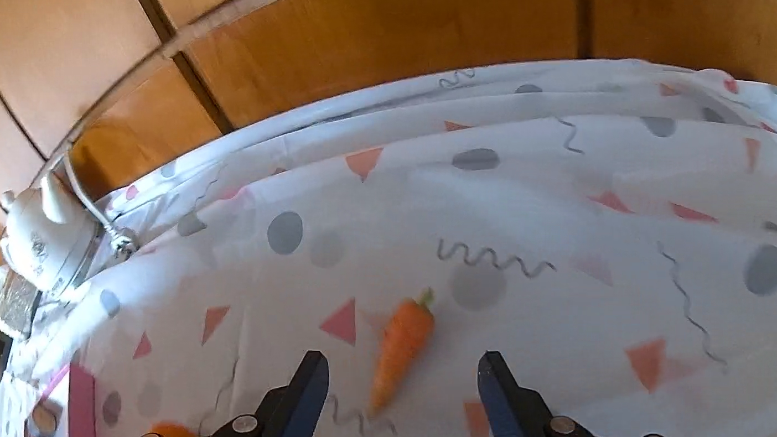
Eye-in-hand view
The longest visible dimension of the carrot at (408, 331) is 7.0 cm.
